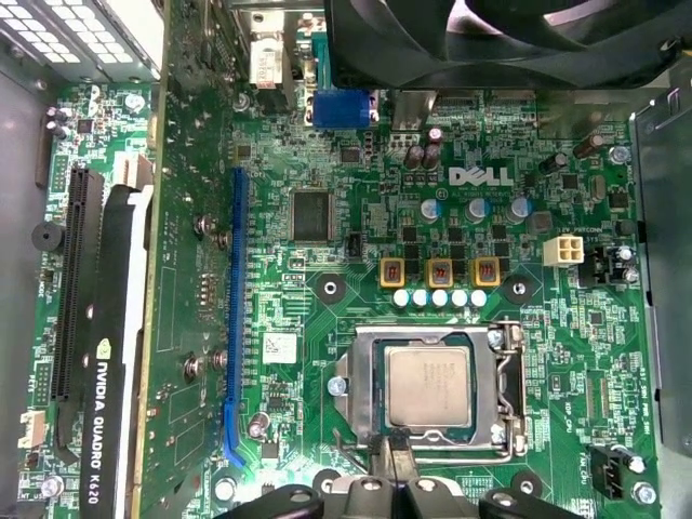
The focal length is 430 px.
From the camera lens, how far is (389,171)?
0.577ft

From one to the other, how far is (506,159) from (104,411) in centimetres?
16.5

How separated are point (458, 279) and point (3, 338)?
0.580ft

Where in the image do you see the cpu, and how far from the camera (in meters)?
[427, 388], 0.161 meters

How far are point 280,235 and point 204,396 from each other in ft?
0.227

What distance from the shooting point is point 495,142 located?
17.8 centimetres

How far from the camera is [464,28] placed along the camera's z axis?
0.112 meters

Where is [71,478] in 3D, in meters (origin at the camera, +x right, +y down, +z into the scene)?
(-0.105, 0.082, 0.161)

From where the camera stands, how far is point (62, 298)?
0.161 metres

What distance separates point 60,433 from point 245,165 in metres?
0.121

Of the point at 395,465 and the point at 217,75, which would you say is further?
the point at 217,75

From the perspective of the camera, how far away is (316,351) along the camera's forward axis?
0.168m

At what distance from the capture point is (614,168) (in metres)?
0.177

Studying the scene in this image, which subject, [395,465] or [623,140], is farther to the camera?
[623,140]

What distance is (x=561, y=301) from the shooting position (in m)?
0.170

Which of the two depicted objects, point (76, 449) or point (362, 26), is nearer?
point (362, 26)

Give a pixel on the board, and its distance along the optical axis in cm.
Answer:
[356,270], 17.2 cm

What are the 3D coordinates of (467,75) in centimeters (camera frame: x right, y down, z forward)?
(3.6, -5.7, 12.7)

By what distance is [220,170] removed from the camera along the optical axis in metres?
0.146
